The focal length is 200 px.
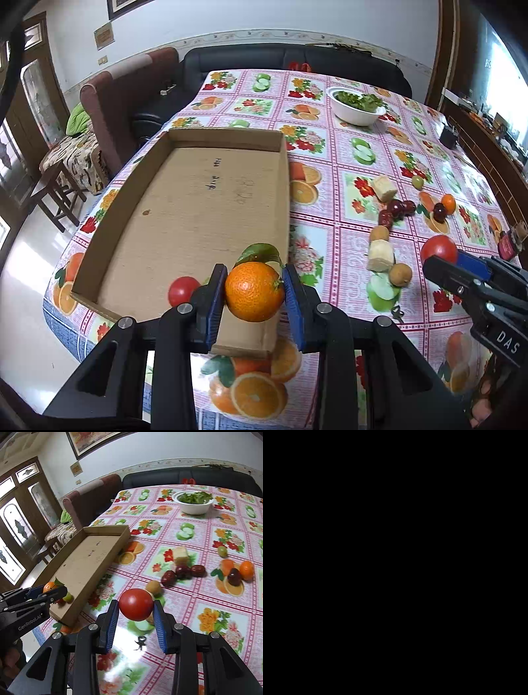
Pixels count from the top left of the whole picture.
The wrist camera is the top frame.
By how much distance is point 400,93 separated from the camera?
41.69 inches

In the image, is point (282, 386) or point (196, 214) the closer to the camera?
point (282, 386)

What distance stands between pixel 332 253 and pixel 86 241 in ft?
1.058

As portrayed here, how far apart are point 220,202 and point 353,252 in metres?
0.171

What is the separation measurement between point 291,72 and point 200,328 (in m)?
0.649

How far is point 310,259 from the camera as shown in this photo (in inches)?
8.18

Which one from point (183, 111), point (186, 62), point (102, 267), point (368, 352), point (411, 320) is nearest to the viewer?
point (368, 352)

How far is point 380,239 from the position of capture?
18.7 cm

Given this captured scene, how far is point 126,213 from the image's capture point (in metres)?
0.232

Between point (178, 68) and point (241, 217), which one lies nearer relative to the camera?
point (241, 217)

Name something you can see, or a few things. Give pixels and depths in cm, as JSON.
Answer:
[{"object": "cardboard tray", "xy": [184, 211], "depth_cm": 24.3}, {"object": "orange", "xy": [254, 292], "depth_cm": 9.7}, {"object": "small tomato", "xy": [182, 290], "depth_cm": 15.5}]

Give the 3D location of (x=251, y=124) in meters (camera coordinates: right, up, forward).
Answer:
(-0.007, 0.187, 0.385)

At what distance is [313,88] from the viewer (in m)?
0.467

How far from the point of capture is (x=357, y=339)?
0.062 meters

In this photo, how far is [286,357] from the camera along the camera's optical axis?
14.5 centimetres

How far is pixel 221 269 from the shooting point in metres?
0.110

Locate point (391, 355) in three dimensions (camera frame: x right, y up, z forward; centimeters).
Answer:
(4.6, -4.7, 4.5)

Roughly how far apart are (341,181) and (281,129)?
6.64 inches
